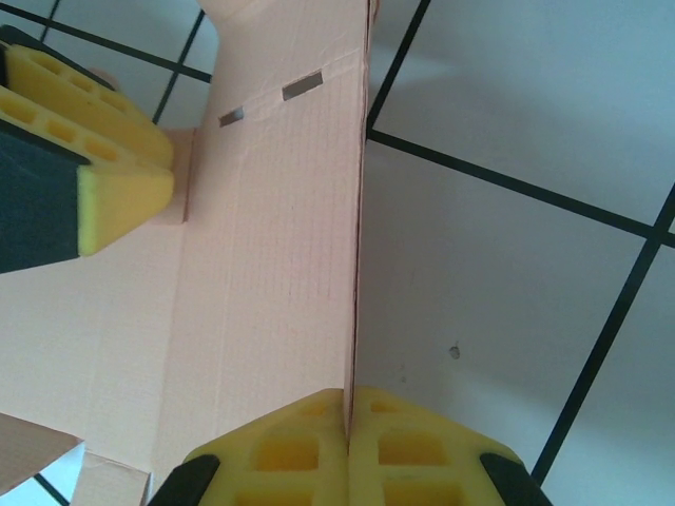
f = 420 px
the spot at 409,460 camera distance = 7.3 cm
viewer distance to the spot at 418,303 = 14.4 cm
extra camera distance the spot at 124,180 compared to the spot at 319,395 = 5.0 cm
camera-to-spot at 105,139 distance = 13.7 cm
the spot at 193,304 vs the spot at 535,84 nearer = The spot at 535,84
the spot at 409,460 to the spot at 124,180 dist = 11.9 cm
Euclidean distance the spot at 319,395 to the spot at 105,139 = 11.2 cm
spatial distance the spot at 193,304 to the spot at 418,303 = 8.8 cm
